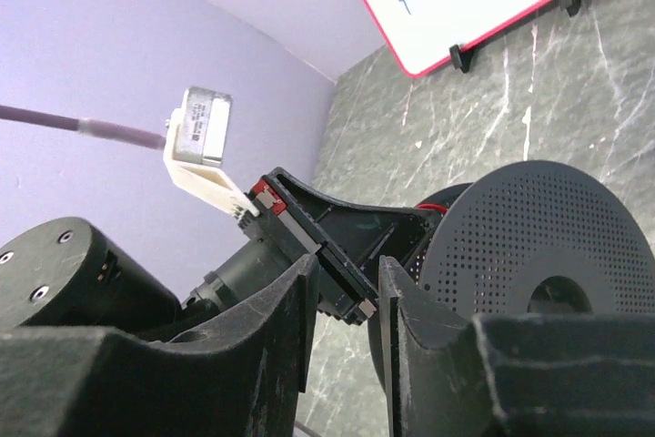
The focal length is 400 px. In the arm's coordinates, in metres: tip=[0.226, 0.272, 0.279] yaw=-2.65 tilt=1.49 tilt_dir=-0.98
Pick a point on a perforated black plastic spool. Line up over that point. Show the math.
Perforated black plastic spool: pixel (537, 225)
Where the gripper would land: (642, 365)
Gap right in the image ≈ 0.018 m (measured in the arm's xy plane; from this camera angle, the point appears left of the landing spot)
Gap up in the image ≈ 0.057 m
Image right, in the arm's axes = (cos(yaw), sin(yaw)) = (cos(-2.65), sin(-2.65)) = (-0.882, -0.472)
Image up, in the arm's axes = (-sin(yaw), cos(yaw)) = (0.472, -0.882)
Move = gap right × image right + gap up × image up = 0.018 × (-0.882, -0.472) + 0.057 × (0.472, -0.882) = (0.011, -0.059) m
Target = tip + move = (0.226, 0.272) + (0.011, -0.059) = (0.237, 0.213) m
Length of the move = √(0.011² + (-0.059)²) = 0.060 m
Lined up before moving (within 0.02 m)? 0.060 ≥ 0.02, so no
